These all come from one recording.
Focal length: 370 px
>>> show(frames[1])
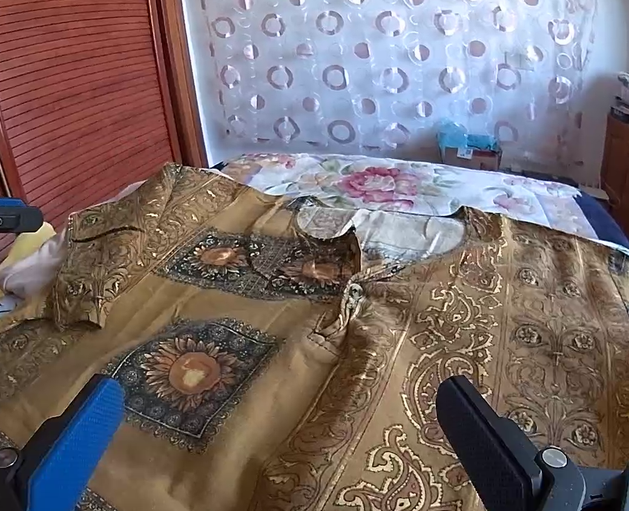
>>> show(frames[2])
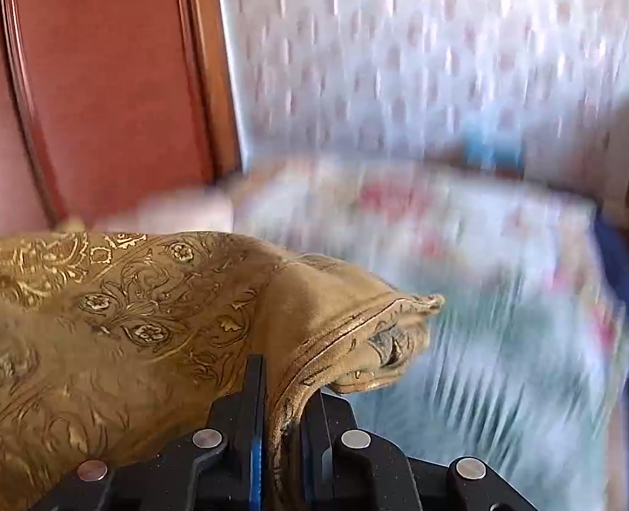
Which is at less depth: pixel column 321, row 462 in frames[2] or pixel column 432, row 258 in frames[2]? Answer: pixel column 321, row 462 in frames[2]
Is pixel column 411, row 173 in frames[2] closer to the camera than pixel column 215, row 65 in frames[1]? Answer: yes
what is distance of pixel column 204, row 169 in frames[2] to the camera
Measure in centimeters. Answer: about 140 centimetres
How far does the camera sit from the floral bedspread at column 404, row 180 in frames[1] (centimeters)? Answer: about 122 centimetres
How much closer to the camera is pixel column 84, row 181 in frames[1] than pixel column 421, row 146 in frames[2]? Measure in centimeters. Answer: 101 centimetres
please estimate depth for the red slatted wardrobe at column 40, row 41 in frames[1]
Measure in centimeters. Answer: about 76 centimetres
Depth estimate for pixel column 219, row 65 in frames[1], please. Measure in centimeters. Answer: about 206 centimetres
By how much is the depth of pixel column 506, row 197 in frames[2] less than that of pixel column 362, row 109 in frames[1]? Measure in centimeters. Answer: 66 centimetres
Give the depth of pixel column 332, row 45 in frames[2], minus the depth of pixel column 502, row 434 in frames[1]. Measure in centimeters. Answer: 185 centimetres
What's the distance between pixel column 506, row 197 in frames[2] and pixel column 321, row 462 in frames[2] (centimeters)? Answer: about 142 centimetres
